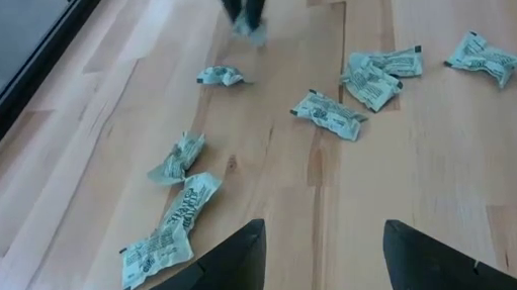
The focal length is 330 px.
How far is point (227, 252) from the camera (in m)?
0.080
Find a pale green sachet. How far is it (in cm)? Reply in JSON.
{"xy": [477, 57], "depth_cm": 24.3}
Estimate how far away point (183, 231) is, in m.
0.219
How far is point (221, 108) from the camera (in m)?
0.290
